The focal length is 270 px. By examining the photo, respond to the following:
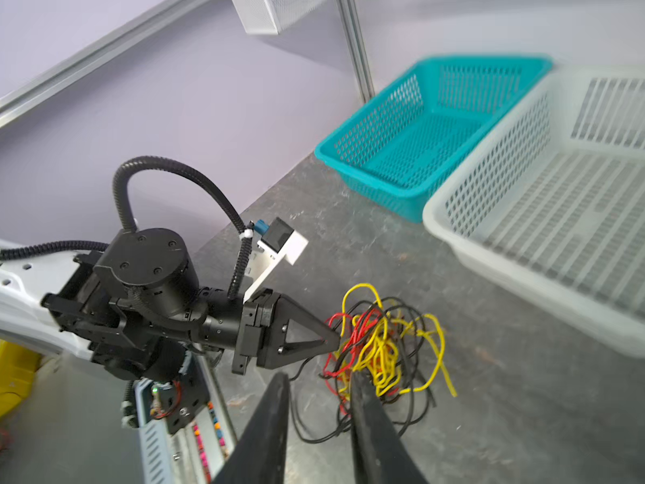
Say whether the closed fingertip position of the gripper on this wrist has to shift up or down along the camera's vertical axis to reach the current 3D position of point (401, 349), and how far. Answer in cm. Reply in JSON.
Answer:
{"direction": "down", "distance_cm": 7.7}

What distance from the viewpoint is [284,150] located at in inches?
29.77

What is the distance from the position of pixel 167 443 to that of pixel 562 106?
76.3 centimetres

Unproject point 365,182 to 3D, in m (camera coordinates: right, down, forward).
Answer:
(0.066, -0.087, 0.420)

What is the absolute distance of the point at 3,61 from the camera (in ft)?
1.365

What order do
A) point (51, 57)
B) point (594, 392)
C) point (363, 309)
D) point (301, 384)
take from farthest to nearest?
point (51, 57), point (363, 309), point (301, 384), point (594, 392)

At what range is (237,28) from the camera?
57.1 centimetres

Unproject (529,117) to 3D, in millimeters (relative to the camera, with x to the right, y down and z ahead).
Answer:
(306, -172, 400)

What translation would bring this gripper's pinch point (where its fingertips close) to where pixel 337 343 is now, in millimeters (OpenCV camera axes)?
(19, 57, 206)

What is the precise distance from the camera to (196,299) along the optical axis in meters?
0.268

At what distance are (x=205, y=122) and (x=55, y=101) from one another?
0.253m

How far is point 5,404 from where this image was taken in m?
0.552

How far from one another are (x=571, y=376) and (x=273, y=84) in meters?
0.731

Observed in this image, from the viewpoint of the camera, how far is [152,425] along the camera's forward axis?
0.431 m

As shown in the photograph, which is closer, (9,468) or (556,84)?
(556,84)

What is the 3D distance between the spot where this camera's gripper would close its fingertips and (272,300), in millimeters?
192

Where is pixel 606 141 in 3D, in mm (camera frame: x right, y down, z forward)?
(424, -141, 406)

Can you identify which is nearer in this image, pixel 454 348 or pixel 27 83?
pixel 454 348

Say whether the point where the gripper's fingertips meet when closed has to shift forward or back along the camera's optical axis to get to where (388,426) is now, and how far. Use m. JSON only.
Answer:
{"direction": "back", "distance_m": 0.025}

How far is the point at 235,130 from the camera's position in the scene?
0.657 metres

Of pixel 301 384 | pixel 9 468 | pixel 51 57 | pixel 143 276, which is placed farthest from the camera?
pixel 9 468

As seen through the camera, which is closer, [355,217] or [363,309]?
[363,309]

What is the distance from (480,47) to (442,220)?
16.29 inches

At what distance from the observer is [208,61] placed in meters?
0.566

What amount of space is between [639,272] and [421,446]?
30.2 cm

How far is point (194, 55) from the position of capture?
54.7cm

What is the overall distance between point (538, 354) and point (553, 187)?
0.794 feet
